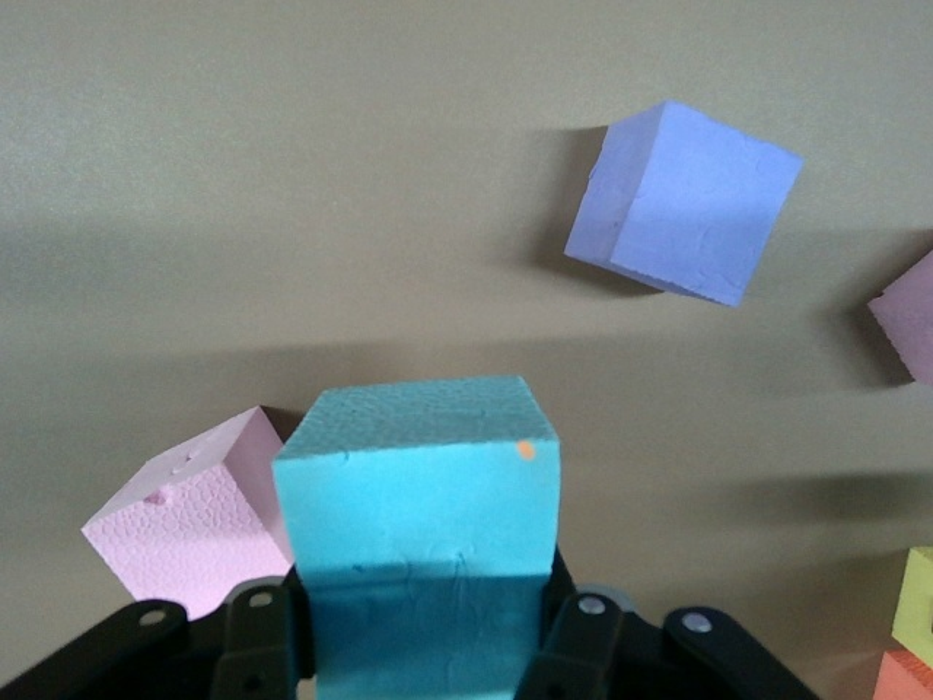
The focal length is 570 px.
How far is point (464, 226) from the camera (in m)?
0.262
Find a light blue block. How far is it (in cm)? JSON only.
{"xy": [419, 487], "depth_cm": 11.5}
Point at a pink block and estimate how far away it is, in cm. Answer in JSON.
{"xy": [193, 528], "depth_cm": 21.7}
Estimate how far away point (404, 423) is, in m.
0.129
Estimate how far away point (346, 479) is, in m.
0.114
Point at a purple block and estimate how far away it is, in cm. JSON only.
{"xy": [685, 196], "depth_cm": 21.1}
